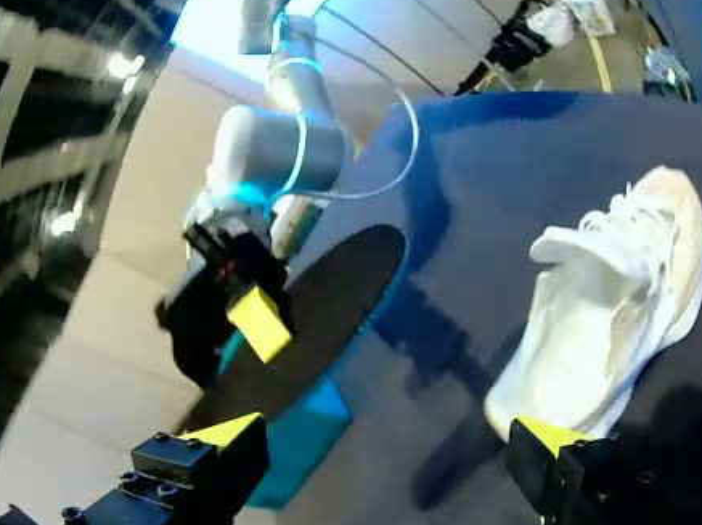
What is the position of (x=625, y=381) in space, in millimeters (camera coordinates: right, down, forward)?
(198, 83, 176)

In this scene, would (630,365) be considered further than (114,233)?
No

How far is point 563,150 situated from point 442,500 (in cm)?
48.1

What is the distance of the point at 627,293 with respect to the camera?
170 millimetres

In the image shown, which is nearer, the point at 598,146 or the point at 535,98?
the point at 598,146

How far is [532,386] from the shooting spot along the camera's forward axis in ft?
0.707

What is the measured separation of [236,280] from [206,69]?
221.3 centimetres

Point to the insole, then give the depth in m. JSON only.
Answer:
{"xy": [315, 310], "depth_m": 0.186}

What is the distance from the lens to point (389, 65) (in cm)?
198.7

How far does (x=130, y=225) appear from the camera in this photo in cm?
231.0

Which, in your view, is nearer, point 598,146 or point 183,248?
point 598,146

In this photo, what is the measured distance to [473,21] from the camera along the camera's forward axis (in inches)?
72.37

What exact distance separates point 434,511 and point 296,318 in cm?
30.5

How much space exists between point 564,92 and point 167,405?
2684 mm

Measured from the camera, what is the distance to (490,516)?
0.831ft

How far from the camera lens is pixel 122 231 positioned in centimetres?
232.3

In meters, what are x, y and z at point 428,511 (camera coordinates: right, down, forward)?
(0.084, 0.293, 0.315)

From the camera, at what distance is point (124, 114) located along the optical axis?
458.5 centimetres
